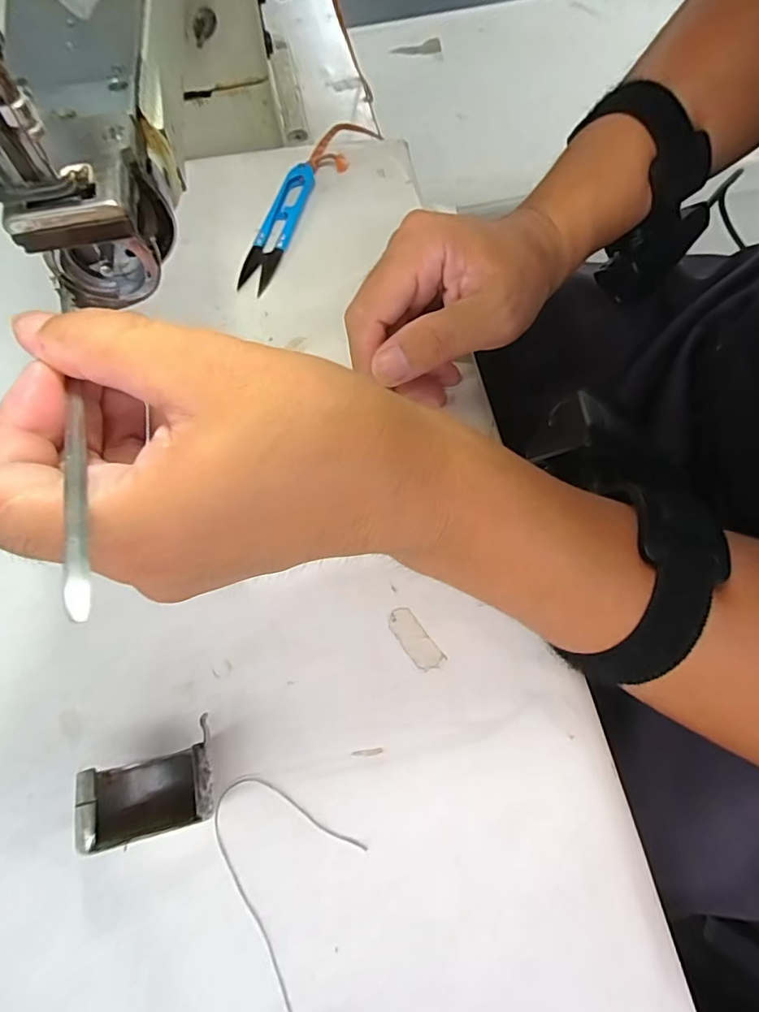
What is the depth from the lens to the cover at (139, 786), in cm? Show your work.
Edges: (74, 808), (211, 765)
True size across the view ≈ 5.4 cm
Apparent size = √((211 - 74)² + (808 - 765)²) = 144 px
Focal length ≈ 520 px
Distance = focal length × true size / apparent size = 520 × 5.4 / 144 = 19.5 cm
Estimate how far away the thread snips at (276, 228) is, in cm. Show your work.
Edges: (305, 161), (239, 291)
True size across the view ≈ 9.2 cm
Apparent size = √((305 - 239)² + (291 - 161)²) = 146 px
Distance = focal length × true size / apparent size = 520 × 9.2 / 146 = 32.8 cm
